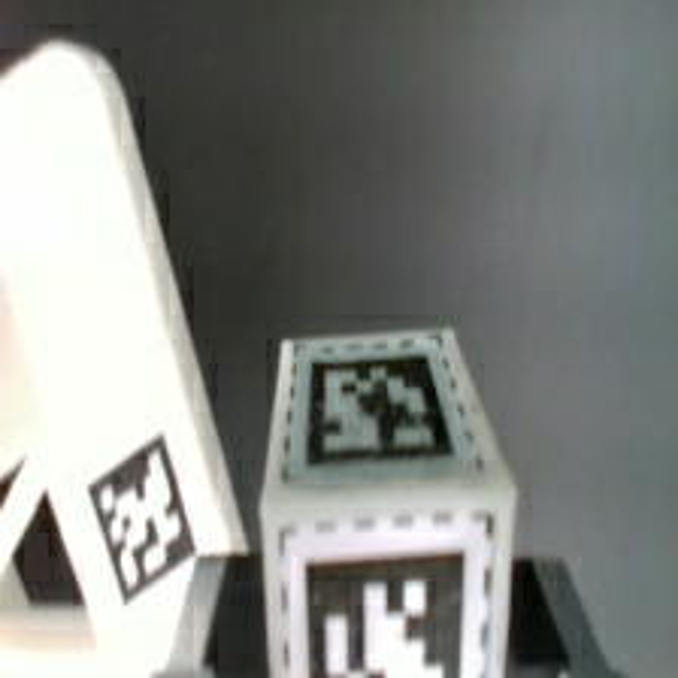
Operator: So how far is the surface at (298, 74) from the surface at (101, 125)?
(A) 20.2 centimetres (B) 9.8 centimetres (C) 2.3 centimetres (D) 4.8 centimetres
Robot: (B) 9.8 centimetres
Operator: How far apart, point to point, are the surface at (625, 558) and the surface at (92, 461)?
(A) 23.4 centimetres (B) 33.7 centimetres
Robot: (A) 23.4 centimetres
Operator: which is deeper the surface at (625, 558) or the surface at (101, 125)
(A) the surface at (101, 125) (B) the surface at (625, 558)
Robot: (B) the surface at (625, 558)
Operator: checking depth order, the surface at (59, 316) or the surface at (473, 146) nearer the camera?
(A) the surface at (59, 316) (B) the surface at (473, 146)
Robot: (A) the surface at (59, 316)
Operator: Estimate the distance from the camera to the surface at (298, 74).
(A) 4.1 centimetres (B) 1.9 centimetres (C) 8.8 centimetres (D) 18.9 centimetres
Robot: (D) 18.9 centimetres
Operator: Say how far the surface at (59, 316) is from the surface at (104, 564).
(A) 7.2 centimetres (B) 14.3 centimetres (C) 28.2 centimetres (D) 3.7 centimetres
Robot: (D) 3.7 centimetres
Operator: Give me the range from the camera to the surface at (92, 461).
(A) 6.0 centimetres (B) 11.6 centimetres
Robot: (B) 11.6 centimetres
